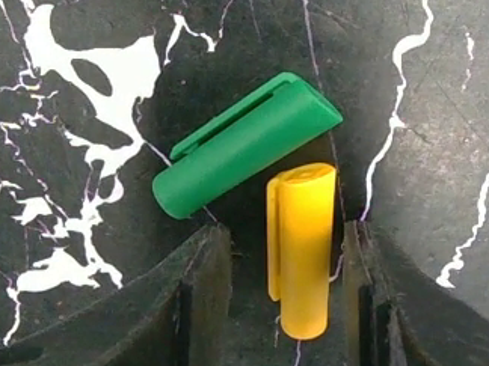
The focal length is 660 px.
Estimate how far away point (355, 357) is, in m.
0.130
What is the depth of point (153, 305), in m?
0.094
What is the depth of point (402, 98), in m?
0.141
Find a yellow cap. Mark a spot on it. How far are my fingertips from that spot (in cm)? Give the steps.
Where the fingertips would meet: at (285, 235), depth: about 14.9 cm
Yellow cap: at (301, 187), depth: about 13.7 cm
Forward = object depth - fingertip depth = 13.7 - 14.9 = -1.2 cm
Right of the fingertips: about 0.4 cm
Down from the fingertips: about -1.1 cm
Total distance = sqrt(forward^2 + right^2 + down^2) = sqrt((-1.2)^2 + 0.4^2 + (-1.1)^2) = 1.7 cm
